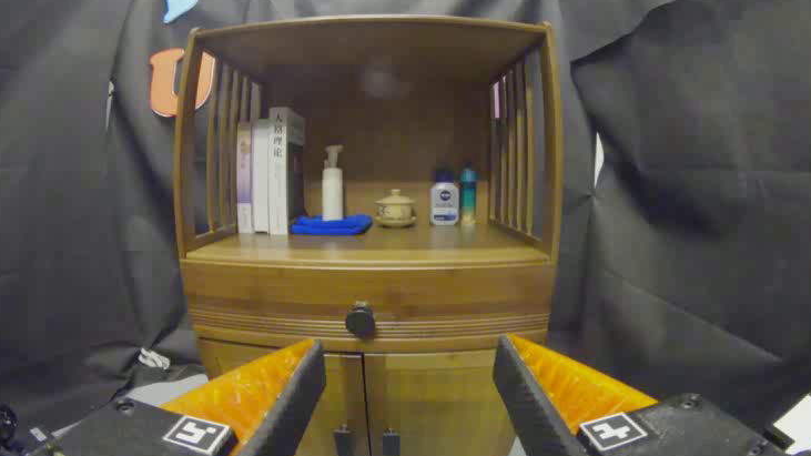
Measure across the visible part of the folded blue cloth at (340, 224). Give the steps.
Actual span ≈ 15.2 cm
Edge pixels: (292, 224), (369, 224)
Span in pixels = 369 - 292 = 77 px
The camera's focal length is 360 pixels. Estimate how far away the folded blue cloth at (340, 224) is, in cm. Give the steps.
Depth = focal length * actual span / span in pixels = 360 * 15.2 / 77 = 71.1 cm
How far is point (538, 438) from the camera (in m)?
0.08
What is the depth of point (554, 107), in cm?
45.4
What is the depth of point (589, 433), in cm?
6.3
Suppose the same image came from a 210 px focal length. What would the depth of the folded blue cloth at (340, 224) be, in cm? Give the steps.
Depth = focal length * actual span / span in pixels = 210 * 15.2 / 77 = 41.5 cm
